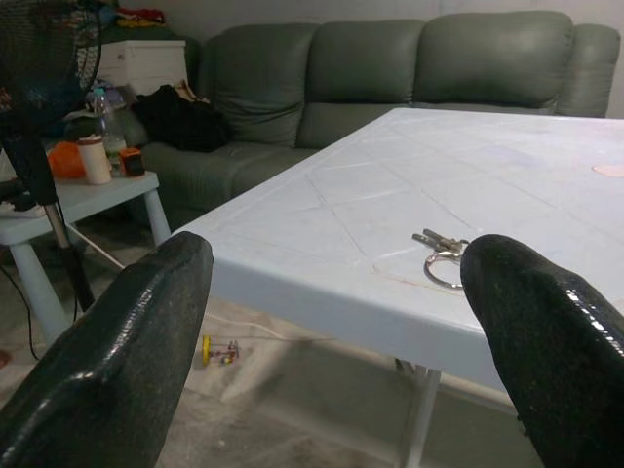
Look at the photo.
Locate the keys with one point.
(443,256)

I'd like the distance from the camera to the surface at (42,321).
106.6cm

